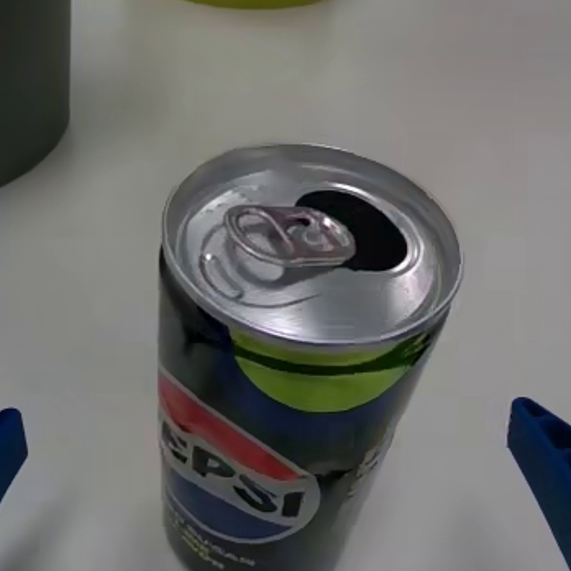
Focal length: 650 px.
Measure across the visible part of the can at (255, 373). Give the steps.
Actual size ≈ 4.8 cm
Edges: (159, 373), (419, 373)
Size in pixels = 419 − 159 = 260 px
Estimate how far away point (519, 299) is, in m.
0.252
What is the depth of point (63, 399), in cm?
19.7
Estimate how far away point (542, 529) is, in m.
0.184
